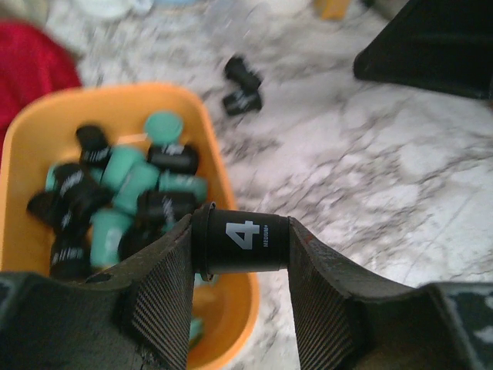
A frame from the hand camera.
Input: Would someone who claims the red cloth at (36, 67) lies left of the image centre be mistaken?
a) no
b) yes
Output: a) no
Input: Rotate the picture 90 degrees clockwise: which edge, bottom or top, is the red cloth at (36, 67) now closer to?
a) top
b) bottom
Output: a) top
